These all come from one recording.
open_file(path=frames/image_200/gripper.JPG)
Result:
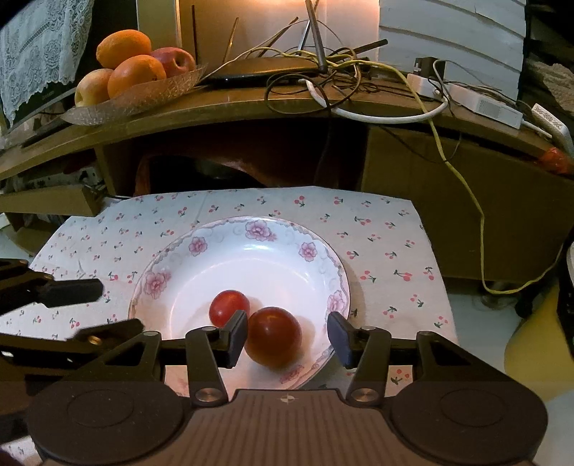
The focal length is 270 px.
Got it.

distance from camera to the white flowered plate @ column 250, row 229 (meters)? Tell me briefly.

Close to 0.260 m.

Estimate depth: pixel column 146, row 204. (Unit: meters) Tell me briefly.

Roughly 0.357 m.

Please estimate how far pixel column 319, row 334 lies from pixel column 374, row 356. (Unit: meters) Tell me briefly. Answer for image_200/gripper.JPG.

I'd say 0.116 m.

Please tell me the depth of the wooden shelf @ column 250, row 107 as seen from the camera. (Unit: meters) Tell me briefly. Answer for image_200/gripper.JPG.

Close to 0.267 m.

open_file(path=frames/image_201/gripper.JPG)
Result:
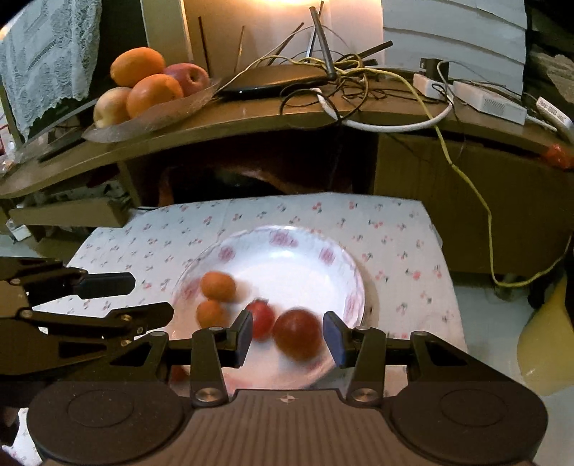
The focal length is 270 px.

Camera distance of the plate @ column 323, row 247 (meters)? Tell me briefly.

I'd say 0.266 m.

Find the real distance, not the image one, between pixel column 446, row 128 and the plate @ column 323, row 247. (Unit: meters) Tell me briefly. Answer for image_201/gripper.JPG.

Just about 0.223 m.

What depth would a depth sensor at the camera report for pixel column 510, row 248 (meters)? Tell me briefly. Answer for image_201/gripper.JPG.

0.337 m, roughly.

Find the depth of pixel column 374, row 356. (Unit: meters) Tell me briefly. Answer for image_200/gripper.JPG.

It's about 0.075 m away.

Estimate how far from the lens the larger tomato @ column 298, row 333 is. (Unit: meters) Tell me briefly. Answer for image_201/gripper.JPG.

I'd say 0.191 m.

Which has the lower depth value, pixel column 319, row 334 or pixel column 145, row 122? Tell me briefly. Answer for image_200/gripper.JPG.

The closer one is pixel column 319, row 334.

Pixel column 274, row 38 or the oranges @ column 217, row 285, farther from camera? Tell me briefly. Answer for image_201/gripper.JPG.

Pixel column 274, row 38.

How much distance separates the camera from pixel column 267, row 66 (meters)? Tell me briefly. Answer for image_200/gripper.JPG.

Estimated at 0.357 m.

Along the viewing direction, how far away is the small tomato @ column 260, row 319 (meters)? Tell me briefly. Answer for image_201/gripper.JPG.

About 0.219 m from the camera.

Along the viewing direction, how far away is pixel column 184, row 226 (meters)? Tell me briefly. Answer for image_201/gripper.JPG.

I'd estimate 0.371 m.

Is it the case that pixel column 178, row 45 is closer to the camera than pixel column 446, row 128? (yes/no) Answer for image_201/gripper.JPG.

No.

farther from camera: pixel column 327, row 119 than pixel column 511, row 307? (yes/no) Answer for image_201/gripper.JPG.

No.

